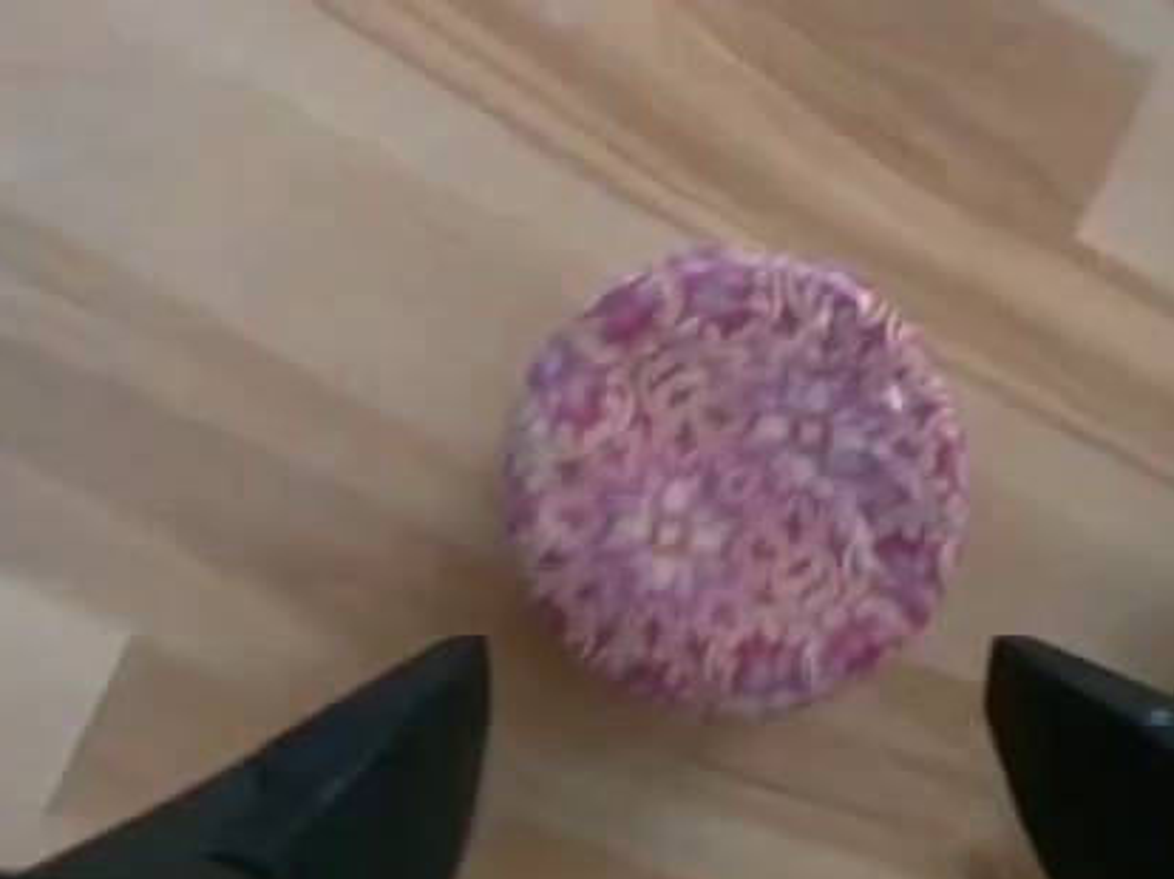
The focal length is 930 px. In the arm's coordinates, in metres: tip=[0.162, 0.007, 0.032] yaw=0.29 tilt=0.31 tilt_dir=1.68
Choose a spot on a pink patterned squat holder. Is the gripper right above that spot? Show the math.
Pink patterned squat holder: pixel (738, 511)
Where the gripper would land: (747, 658)
Error right in the picture ≈ -0.002 m
Error up in the picture ≈ 0.018 m
Picture right, in the arm's axes = (cos(yaw), sin(yaw)) = (cos(0.29), sin(0.29)) = (0.958, 0.286)
Picture up, in the arm's axes = (-sin(yaw), cos(yaw)) = (-0.286, 0.958)
Move = error right × picture right + error up × picture up = -0.002 × (0.958, 0.286) + 0.018 × (-0.286, 0.958) = (-0.007, 0.017) m
New position = tip + move = (0.162, 0.007) + (-0.007, 0.017) = (0.155, 0.024) m
Distance to move = √((-0.007)² + 0.017²) = 0.018 m
Lined up (within 0.02 m)? 0.018 < 0.02, so yes
